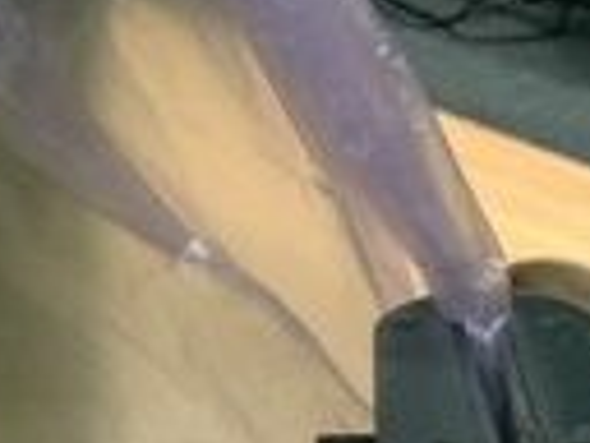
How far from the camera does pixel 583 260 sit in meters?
0.341

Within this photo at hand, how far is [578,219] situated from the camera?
360mm

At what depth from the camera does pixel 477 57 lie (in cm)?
176.4

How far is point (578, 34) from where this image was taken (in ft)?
6.027

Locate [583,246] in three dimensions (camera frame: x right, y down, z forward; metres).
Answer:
(0.102, 0.009, 0.347)

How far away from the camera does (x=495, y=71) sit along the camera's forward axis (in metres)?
1.728

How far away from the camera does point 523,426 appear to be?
0.082 m

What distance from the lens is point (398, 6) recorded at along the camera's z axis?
1.892 metres

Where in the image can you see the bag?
(334, 94)

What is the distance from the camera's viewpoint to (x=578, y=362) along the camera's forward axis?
91mm
